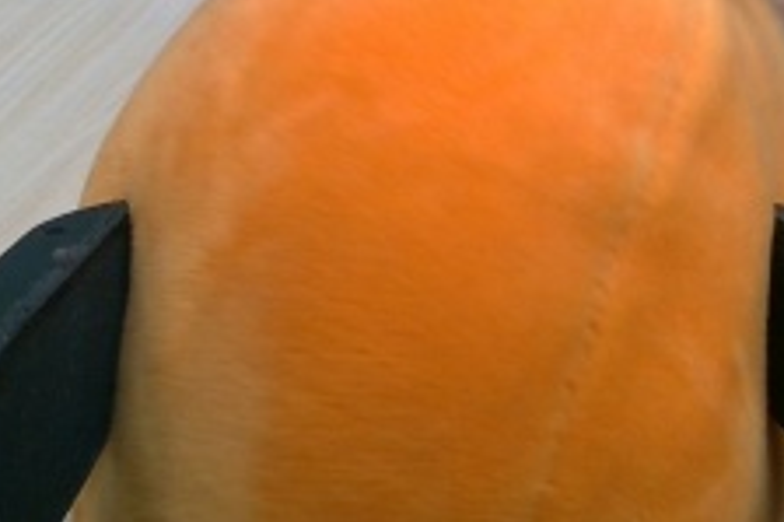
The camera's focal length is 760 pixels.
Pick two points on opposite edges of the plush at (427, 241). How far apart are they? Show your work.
True size ≈ 7.4 cm
Edge pixels: (134, 241), (768, 241)
Size in the image = 768 − 134 = 634 px
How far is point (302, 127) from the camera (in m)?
0.081
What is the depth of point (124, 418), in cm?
8.4
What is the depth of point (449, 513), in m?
0.071
